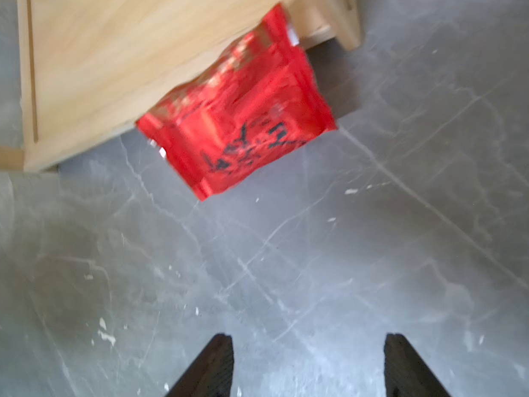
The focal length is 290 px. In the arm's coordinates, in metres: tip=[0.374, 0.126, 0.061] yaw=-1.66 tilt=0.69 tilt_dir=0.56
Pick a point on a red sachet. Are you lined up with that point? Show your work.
Red sachet: at (250, 111)
Spot straight below the gripper: (358, 298)
Error right in the picture ≈ -0.045 m
Error up in the picture ≈ 0.088 m
Picture right, in the arm's axes = (cos(yaw), sin(yaw)) = (cos(-1.66), sin(-1.66)) = (-0.089, -0.996)
Picture up, in the arm's axes = (-sin(yaw), cos(yaw)) = (0.996, -0.089)
Move = error right × picture right + error up × picture up = -0.045 × (-0.089, -0.996) + 0.088 × (0.996, -0.089) = (0.092, 0.037) m
Goal = tip + move = (0.374, 0.126) + (0.092, 0.037) = (0.466, 0.163) m
Distance to move = √(0.092² + 0.037²) = 0.099 m
Lined up (within 0.02 m)? 0.099 ≥ 0.02, so no
